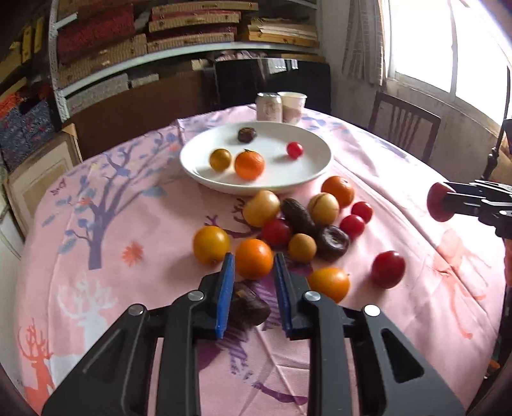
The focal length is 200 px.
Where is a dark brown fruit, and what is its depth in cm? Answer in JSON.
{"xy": [333, 243], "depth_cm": 18.7}
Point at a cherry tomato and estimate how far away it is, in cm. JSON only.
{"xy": [388, 268], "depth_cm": 15.0}
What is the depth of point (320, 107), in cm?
135.7
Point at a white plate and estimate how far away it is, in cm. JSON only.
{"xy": [283, 173], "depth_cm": 29.9}
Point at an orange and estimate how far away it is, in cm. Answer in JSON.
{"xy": [253, 254], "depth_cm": 16.7}
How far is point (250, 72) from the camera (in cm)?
97.1
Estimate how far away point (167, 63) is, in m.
0.856
